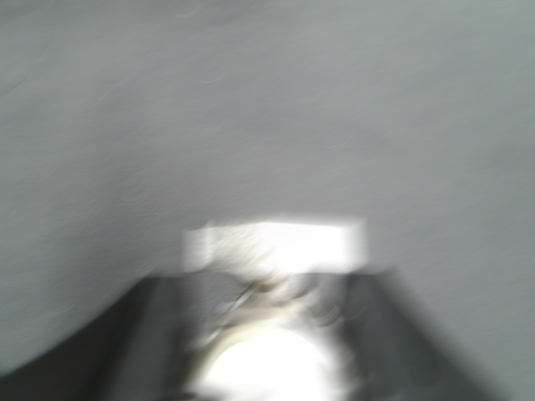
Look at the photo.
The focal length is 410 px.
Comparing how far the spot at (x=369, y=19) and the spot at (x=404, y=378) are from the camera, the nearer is the spot at (x=404, y=378).
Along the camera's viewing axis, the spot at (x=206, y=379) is 8 centimeters out.
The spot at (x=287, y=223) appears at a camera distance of 11 centimeters.
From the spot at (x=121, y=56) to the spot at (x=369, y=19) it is 33 centimeters.
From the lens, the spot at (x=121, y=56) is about 52 centimeters away.
